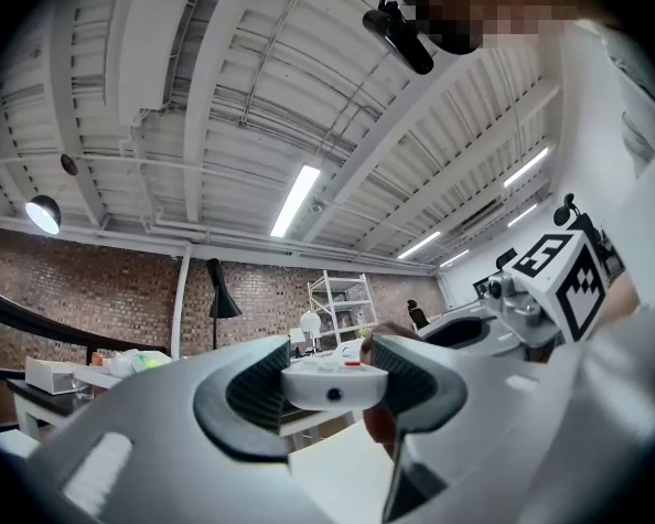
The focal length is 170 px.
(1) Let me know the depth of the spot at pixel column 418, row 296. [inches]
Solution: Around 204.6 in.
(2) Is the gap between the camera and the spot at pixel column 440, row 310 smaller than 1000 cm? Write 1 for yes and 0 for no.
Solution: 1
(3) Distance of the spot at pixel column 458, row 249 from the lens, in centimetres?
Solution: Close to 484.6 cm.
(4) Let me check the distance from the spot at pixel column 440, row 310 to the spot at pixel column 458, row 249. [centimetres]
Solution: It's about 232.1 cm.
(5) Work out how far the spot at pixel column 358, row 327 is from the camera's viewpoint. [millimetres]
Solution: Approximately 2655 mm.
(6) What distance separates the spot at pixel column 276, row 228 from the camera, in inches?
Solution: 83.0 in, roughly.
